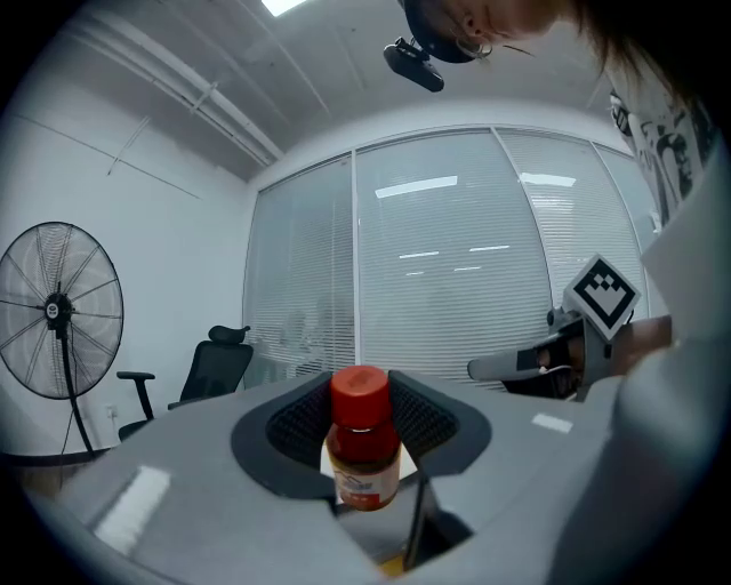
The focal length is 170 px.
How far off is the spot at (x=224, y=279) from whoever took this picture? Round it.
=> 128 cm
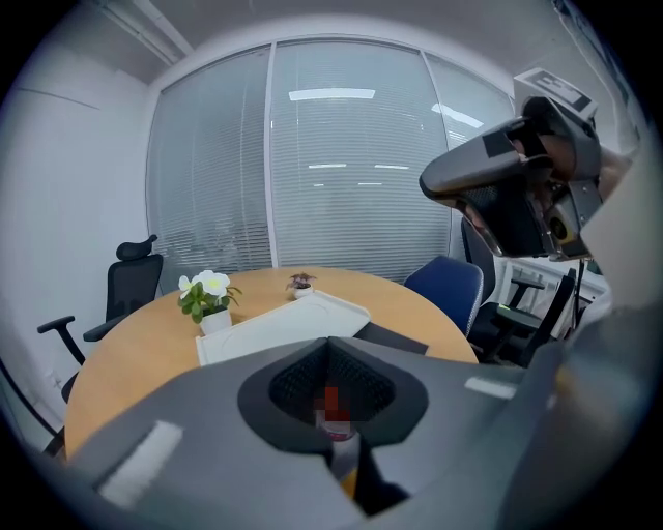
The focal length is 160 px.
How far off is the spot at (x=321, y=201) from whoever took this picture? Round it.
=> 81 cm
